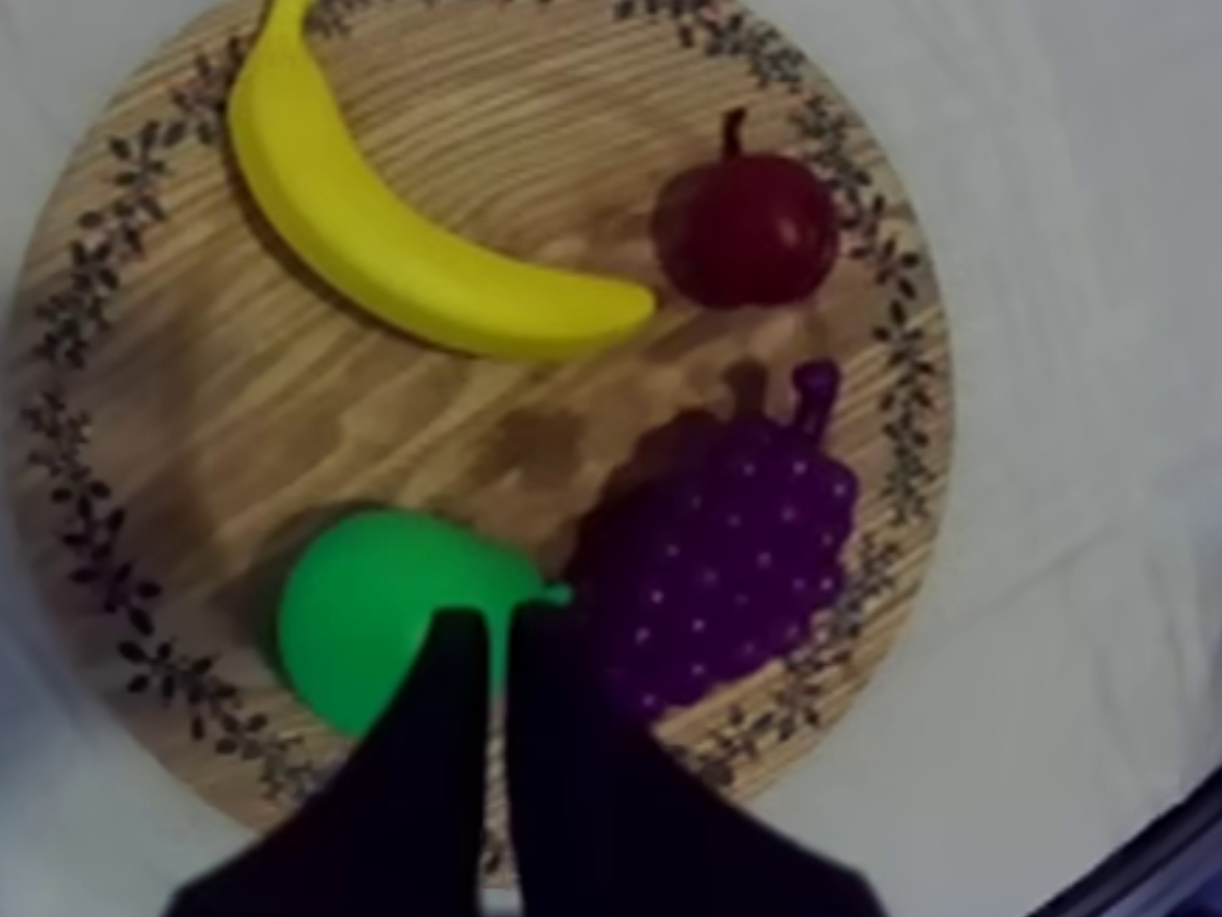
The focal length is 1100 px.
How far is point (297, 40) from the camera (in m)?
0.32
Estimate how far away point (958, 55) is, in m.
0.40
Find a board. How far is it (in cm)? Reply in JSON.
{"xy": [227, 396], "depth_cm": 34.1}
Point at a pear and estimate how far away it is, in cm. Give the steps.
Position in the image: (365, 619)
Edge pixels: (328, 724), (465, 530)
Size in the image = √((465 − 328)² + (724 − 530)²) = 237 px
True size ≈ 6.9 cm
Depth = focal length × true size ÷ size in the image = 1100 × 6.9 ÷ 237 = 32.0 cm
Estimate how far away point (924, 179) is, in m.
0.40
